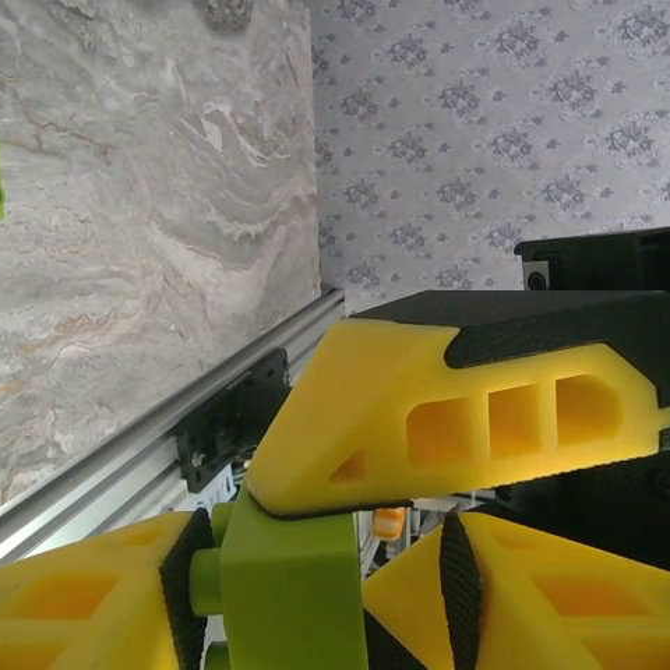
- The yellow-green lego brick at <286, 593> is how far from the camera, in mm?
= 69
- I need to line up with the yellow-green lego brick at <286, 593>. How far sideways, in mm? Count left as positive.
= 5
